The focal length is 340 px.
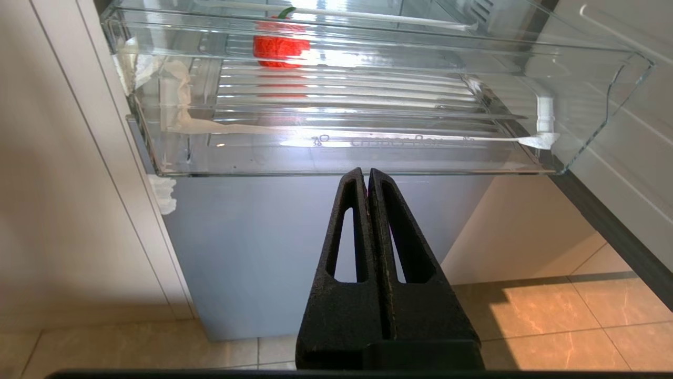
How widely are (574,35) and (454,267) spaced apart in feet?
2.71

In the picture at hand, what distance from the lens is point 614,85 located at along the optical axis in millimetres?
336

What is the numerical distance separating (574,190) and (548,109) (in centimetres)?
10.2

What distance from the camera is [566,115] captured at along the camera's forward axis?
0.39m

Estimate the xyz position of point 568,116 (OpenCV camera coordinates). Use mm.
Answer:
(263, -83, 386)

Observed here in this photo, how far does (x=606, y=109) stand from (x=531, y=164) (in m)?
0.11

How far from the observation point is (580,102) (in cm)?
37.0

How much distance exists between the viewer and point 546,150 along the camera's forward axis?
0.42 meters

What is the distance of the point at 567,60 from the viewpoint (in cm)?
37.5

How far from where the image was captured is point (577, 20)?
0.37 m

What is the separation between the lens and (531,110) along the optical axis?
16.49 inches

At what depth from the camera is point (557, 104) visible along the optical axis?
0.40m

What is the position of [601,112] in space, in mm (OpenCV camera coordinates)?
(276, -80, 353)

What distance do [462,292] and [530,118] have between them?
895mm
